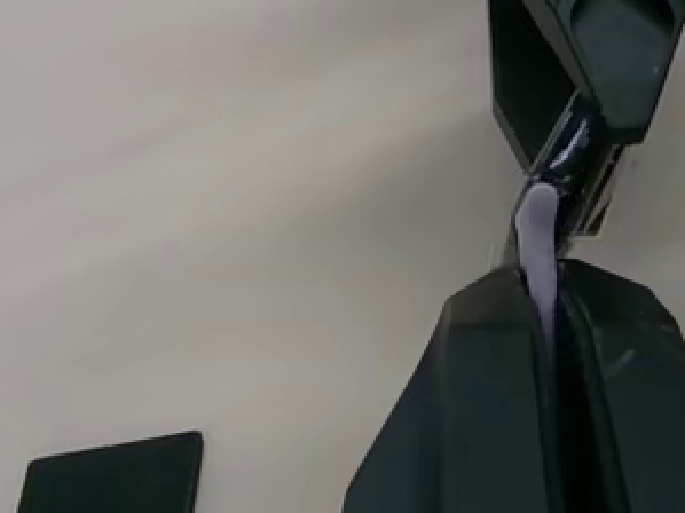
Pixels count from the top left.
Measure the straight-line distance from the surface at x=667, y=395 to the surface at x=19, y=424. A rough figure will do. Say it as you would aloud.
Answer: Two hundred fifty-three millimetres.
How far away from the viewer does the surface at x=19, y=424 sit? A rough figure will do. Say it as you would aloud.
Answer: Two hundred eighty-seven millimetres.
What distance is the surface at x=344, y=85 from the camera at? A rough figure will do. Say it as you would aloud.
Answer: Two hundred ninety-six millimetres.
